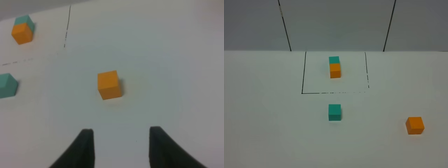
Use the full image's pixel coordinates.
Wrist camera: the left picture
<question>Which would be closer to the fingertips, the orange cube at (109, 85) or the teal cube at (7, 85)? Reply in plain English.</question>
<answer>Of the orange cube at (109, 85) and the teal cube at (7, 85), the one with less distance to the fingertips is the orange cube.</answer>
